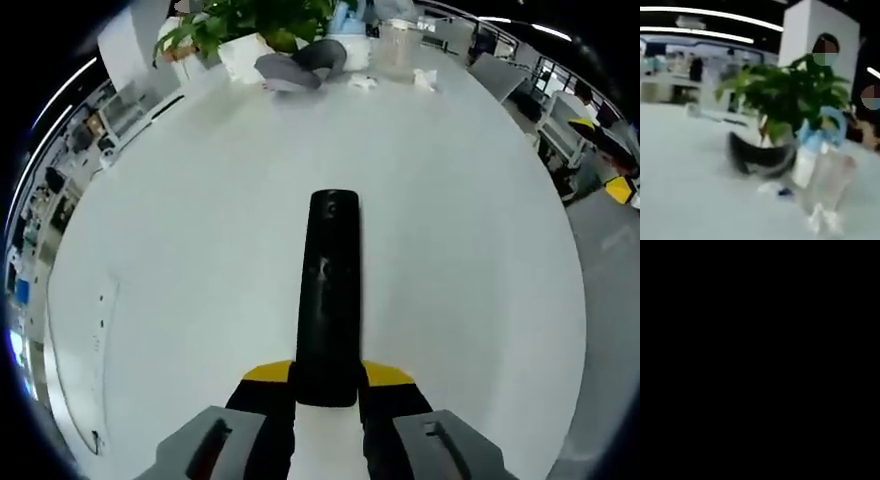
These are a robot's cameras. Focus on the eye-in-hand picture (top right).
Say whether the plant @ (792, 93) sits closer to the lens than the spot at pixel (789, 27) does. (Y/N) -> Y.
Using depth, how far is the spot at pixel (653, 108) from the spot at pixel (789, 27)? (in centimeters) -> They're about 309.2 centimeters apart.
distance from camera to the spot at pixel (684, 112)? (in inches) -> Estimated at 38.0 inches.
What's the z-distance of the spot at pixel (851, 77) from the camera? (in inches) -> Depth: 121.1 inches.
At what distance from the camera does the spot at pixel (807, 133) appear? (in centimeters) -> 48.2 centimeters, roughly.
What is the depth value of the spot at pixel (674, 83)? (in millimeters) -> I'd say 2788 millimeters.
